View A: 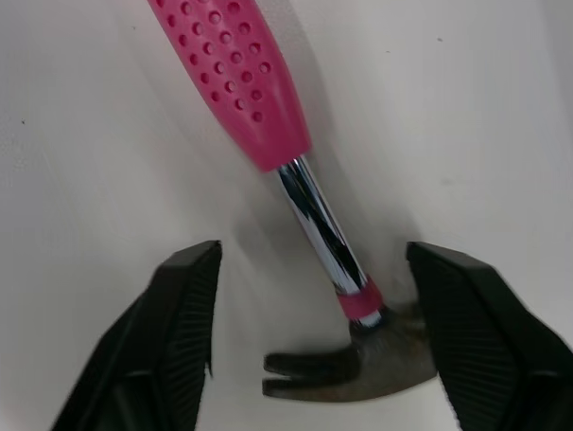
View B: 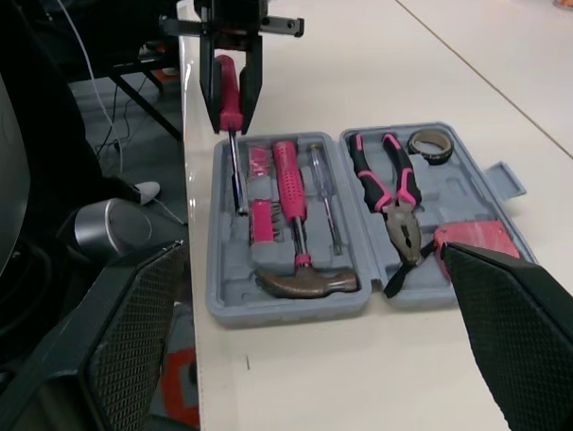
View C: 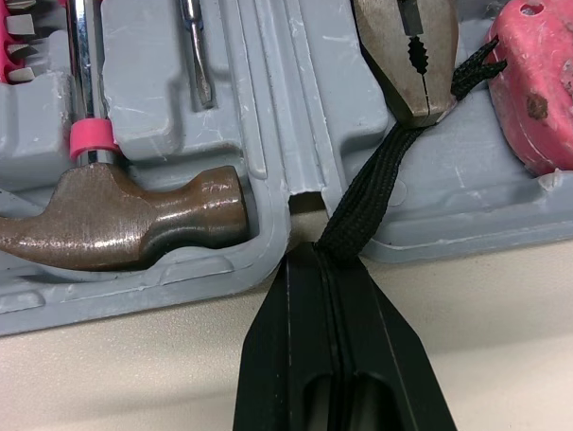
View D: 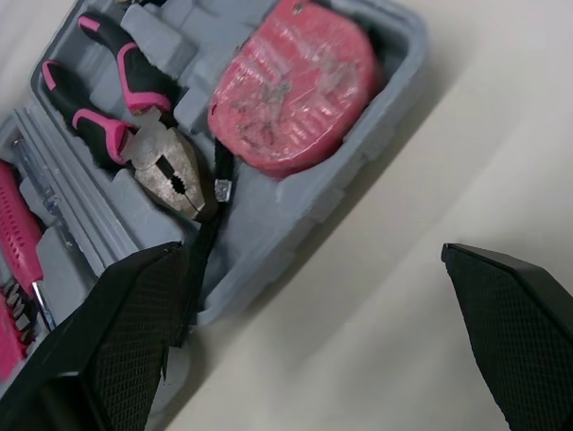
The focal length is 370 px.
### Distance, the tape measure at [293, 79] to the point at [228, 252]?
2.5 inches

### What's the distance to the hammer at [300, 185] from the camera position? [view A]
3.8 inches

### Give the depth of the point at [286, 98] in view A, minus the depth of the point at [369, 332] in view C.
1.0 inches

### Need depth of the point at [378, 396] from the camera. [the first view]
4.2 inches

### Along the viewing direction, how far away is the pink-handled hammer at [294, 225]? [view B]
12.1 inches

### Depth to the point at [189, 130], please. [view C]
3.6 inches

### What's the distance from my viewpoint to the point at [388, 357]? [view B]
9.7 inches

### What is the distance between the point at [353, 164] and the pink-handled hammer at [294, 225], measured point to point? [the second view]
3.6 inches

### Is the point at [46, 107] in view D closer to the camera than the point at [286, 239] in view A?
No

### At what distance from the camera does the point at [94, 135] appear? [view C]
3.4 inches

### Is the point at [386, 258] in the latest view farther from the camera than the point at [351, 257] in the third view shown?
Yes

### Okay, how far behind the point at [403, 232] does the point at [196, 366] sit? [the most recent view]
1.1 inches

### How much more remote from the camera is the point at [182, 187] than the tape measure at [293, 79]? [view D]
0.9 inches

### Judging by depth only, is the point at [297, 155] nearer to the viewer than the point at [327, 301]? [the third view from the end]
No

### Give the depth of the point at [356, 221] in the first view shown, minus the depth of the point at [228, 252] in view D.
-1.2 inches

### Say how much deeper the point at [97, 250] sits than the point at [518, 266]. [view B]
13.6 inches

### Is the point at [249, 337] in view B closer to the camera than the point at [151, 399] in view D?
No

